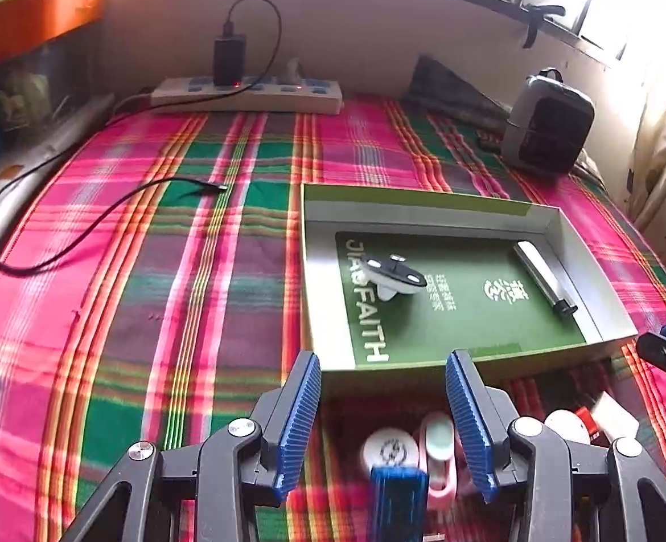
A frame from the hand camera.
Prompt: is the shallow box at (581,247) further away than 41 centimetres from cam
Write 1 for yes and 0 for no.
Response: 0

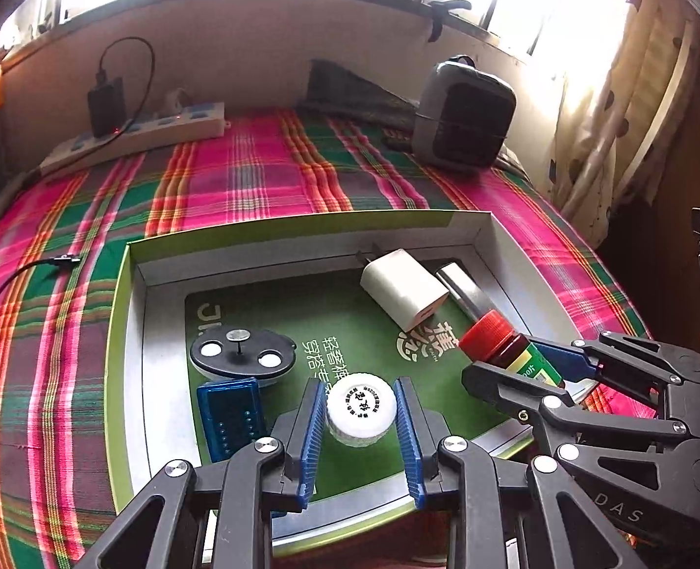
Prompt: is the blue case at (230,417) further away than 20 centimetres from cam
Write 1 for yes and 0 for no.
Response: 0

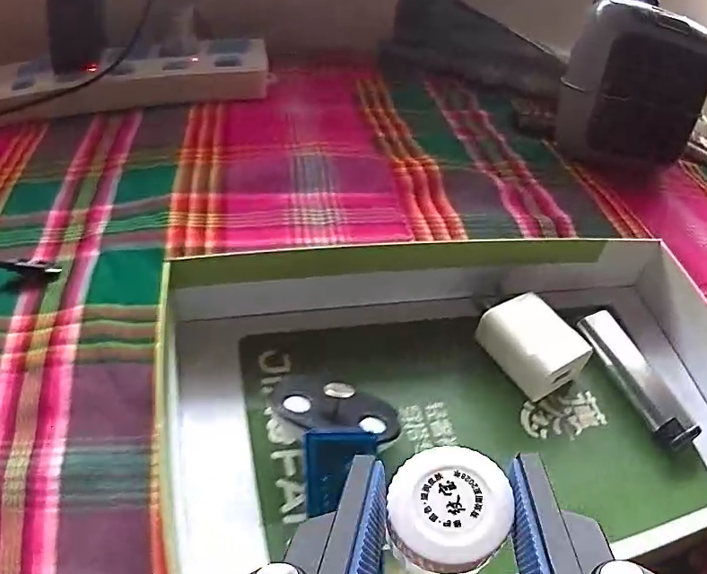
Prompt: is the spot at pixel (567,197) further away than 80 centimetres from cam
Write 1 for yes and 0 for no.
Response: 0

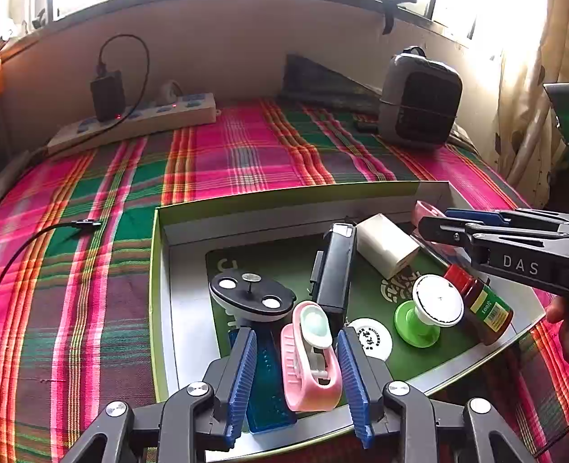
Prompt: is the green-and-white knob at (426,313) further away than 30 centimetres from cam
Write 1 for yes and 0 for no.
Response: 0

